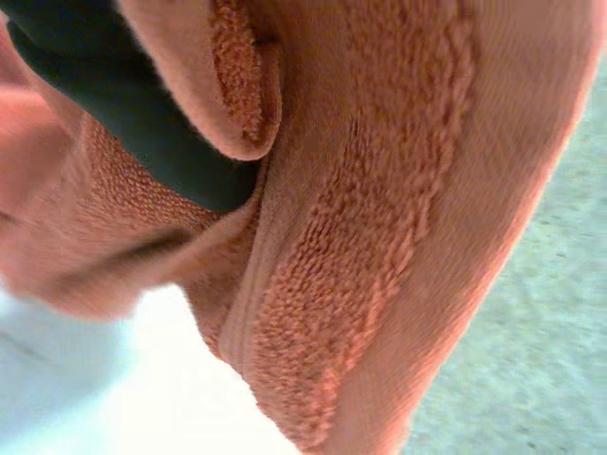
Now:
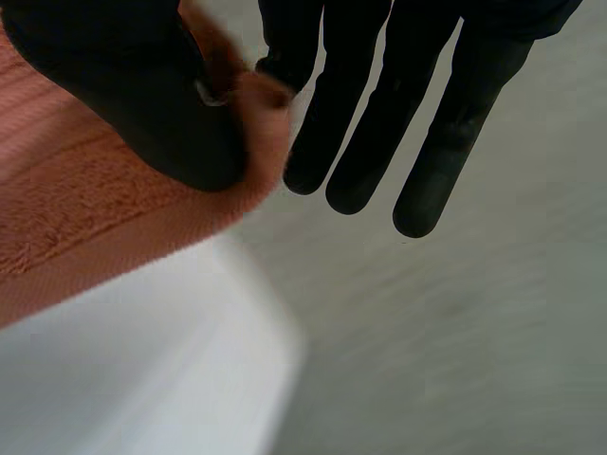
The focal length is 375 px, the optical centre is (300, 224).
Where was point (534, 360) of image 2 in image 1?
out of view
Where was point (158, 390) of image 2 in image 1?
out of view
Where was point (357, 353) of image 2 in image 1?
out of view
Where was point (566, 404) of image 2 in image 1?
out of view
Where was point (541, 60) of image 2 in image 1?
out of view
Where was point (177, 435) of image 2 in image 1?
out of view
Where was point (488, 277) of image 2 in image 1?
out of view
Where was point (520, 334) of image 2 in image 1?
out of view
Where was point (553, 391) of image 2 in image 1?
out of view
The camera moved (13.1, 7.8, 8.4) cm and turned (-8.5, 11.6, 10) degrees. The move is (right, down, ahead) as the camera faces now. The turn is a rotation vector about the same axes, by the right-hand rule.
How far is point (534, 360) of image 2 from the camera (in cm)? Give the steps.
Same point in image 1: out of view, so can't triangulate
Estimated depth ≈ 57.5 cm
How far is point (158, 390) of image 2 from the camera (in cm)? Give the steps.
Same point in image 1: out of view, so can't triangulate
Estimated depth ≈ 41.5 cm
